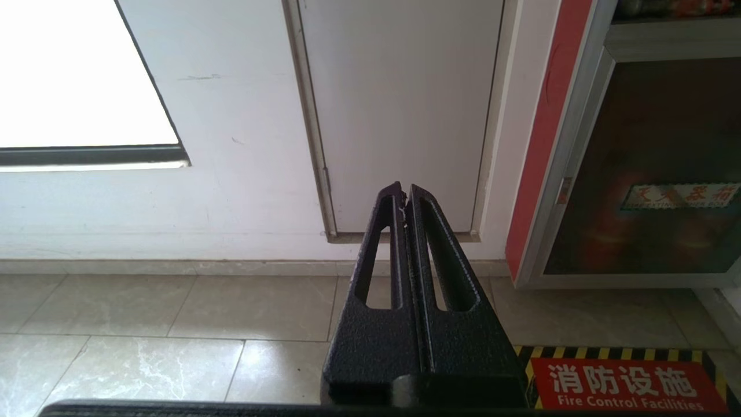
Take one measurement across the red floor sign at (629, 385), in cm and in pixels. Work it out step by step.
True size ~ 50.5 cm
Endpoints: (535, 383), (715, 388)
Size in pixels = sqrt((715 - 535)**2 + (388 - 383)**2) = 180 px
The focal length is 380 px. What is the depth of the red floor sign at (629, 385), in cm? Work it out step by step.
Depth = focal length * true size / size in pixels = 380 * 50.5 / 180 = 106.6 cm
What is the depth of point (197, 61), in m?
0.998
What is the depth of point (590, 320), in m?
1.278
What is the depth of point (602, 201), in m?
0.994
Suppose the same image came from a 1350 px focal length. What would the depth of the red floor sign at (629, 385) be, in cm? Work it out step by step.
Depth = focal length * true size / size in pixels = 1350 * 50.5 / 180 = 378.8 cm
